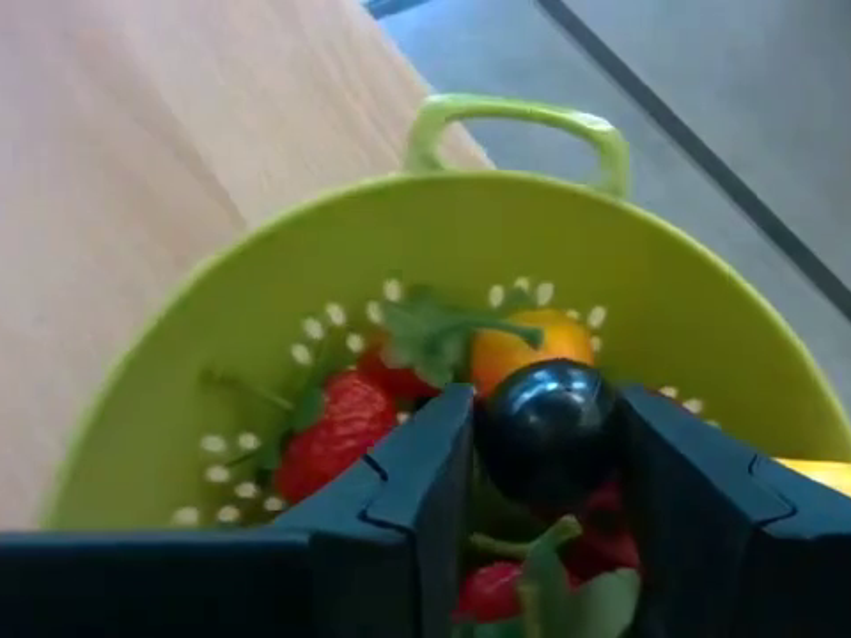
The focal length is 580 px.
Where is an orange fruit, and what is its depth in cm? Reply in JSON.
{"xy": [499, 351], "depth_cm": 14.1}
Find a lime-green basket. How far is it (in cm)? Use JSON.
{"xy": [476, 233], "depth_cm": 14.1}
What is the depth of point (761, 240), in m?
1.50
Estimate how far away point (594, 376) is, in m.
0.10
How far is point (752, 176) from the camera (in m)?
1.58
